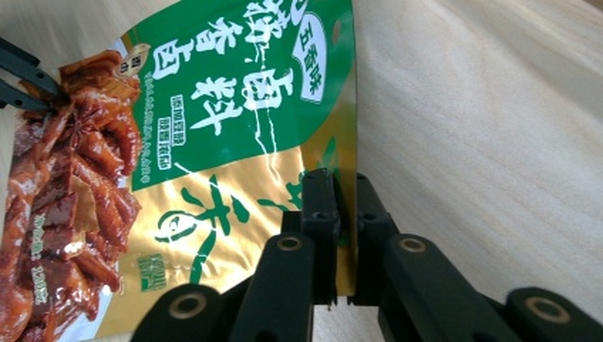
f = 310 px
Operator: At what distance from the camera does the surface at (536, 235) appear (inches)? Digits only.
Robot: 3.8
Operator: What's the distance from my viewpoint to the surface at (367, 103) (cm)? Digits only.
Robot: 12.7
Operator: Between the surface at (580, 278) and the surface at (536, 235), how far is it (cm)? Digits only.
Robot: 1.5
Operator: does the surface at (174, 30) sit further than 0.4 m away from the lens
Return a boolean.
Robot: False
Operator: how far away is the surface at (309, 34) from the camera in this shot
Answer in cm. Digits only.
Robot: 13.7
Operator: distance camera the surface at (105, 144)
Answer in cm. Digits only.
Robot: 15.5
